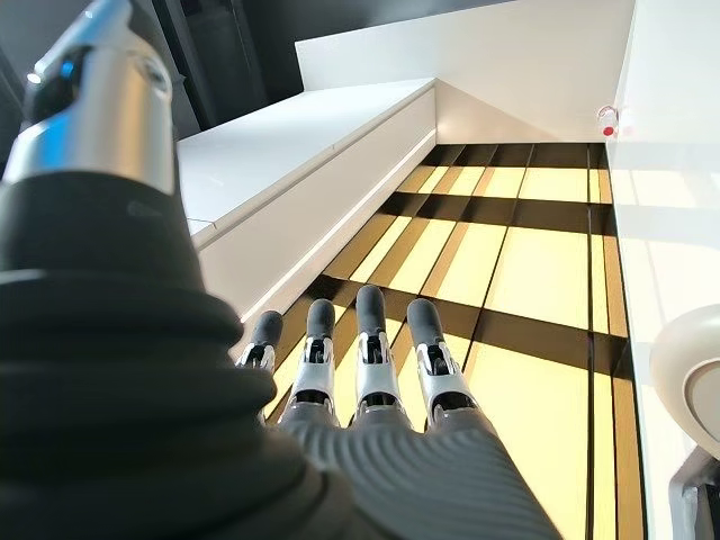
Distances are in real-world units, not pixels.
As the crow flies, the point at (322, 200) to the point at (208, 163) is 39.0 centimeters.
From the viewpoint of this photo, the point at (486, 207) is 130.6 centimeters away.
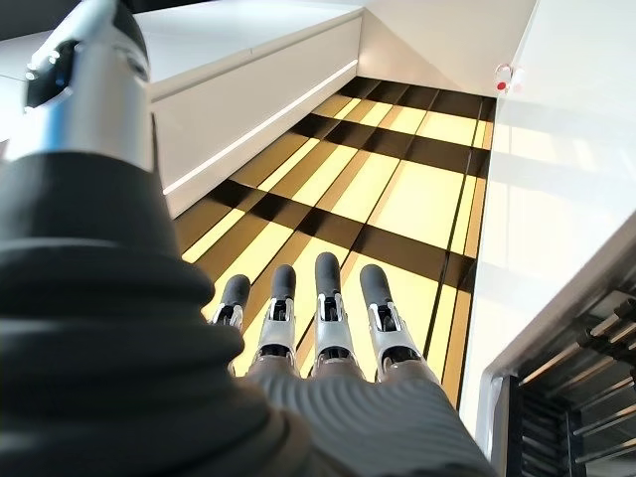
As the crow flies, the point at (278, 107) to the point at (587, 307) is 104.5 centimeters.
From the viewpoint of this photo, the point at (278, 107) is 115.6 centimeters away.
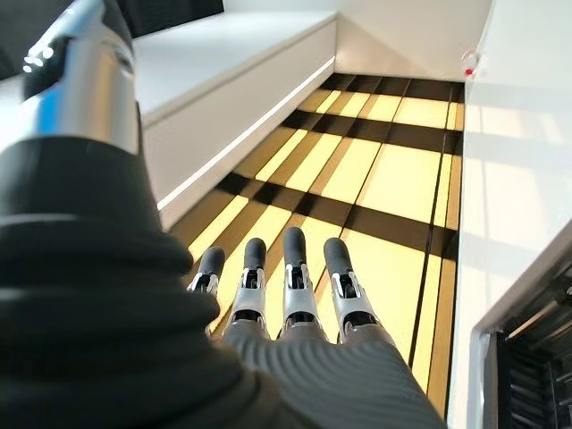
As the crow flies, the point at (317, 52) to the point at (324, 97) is 23.1 centimeters.
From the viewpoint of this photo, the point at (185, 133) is 81.5 centimeters away.
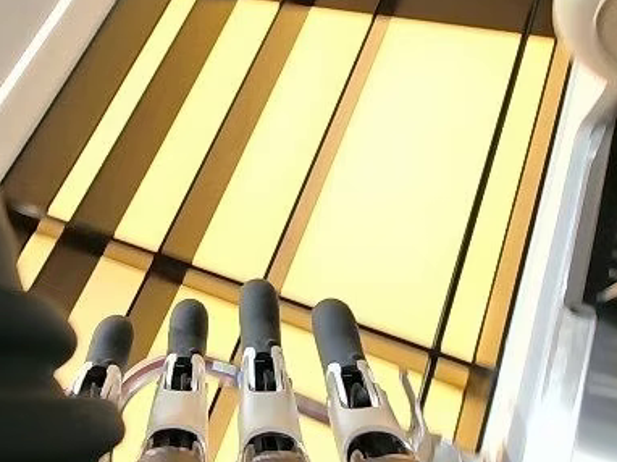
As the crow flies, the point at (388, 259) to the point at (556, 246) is 18.3 centimeters.
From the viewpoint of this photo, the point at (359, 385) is 12.0 centimeters away.
